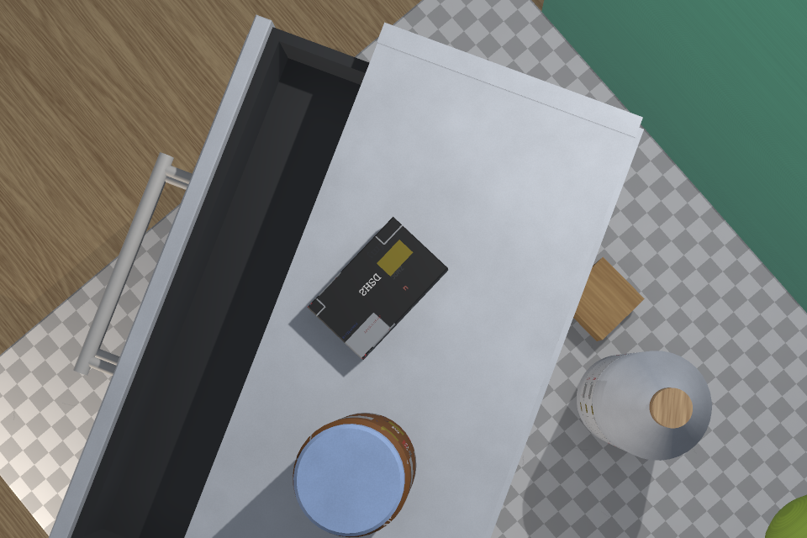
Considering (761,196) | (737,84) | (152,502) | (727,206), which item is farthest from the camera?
(727,206)

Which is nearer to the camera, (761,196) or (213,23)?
(761,196)

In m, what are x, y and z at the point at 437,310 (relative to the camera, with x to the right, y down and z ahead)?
(0.023, 0.028, 0.887)

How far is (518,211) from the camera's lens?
890mm

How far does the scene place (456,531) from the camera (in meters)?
0.875

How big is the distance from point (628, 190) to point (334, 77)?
17.02 inches

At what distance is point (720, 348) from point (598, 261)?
0.158m

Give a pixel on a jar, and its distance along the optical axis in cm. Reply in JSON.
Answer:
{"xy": [355, 474], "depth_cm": 74.2}

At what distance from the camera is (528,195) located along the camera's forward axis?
0.891 m

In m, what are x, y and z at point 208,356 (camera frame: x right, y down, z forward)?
(-0.143, 0.064, 0.970)

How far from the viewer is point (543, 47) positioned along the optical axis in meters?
1.326

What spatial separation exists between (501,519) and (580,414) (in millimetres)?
130

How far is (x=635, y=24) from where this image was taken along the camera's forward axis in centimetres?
158.0

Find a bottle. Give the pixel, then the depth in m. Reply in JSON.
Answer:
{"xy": [646, 403], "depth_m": 1.012}

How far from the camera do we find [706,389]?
105.7 cm

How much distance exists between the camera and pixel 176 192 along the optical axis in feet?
7.264

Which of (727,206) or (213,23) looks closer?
(727,206)

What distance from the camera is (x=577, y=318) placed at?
127.2 centimetres

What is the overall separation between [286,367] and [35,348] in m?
0.522
